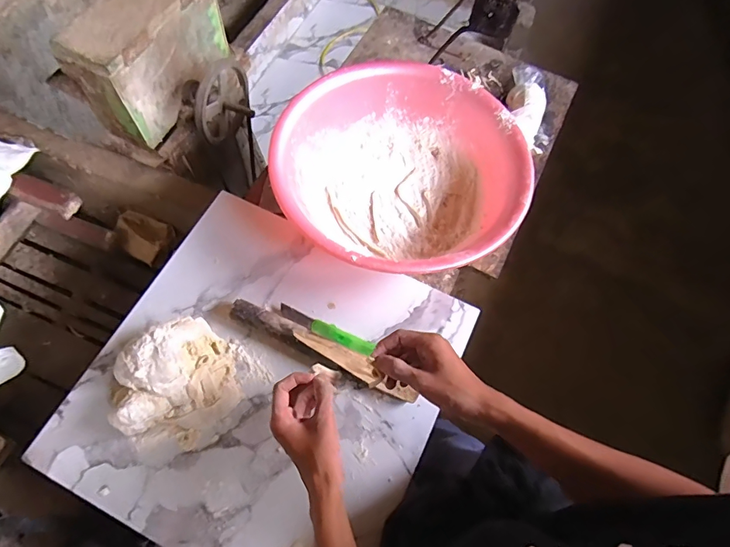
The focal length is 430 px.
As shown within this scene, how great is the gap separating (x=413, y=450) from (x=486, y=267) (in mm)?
330

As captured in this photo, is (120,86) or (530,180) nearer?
(530,180)

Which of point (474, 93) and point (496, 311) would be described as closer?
point (474, 93)

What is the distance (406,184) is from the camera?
80.7cm

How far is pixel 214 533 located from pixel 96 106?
34.49 inches

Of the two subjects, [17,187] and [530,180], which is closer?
[530,180]

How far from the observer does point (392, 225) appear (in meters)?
0.765

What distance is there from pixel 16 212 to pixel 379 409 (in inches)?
37.80

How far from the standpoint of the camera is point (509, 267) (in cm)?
183.1

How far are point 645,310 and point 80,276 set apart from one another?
6.412ft

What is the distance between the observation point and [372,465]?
0.607 meters

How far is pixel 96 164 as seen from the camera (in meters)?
1.042

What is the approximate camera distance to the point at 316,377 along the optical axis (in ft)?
1.646

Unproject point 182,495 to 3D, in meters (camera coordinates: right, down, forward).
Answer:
(-0.245, 0.299, 0.581)

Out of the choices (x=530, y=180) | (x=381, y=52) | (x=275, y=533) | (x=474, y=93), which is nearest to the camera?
(x=275, y=533)

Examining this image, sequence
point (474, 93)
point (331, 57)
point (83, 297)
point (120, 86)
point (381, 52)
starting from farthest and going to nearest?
1. point (331, 57)
2. point (83, 297)
3. point (381, 52)
4. point (120, 86)
5. point (474, 93)

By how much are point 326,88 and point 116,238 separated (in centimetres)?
69.2

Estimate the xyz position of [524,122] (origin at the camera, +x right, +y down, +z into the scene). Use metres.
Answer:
(0.311, -0.295, 0.846)

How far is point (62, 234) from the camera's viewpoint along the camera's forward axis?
1.099 metres

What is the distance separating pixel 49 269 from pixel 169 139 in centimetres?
46.8

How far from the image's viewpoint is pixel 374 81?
79.0 centimetres

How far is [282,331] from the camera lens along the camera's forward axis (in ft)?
2.100

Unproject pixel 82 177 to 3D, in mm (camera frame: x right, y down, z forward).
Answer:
(-693, -235, 1063)
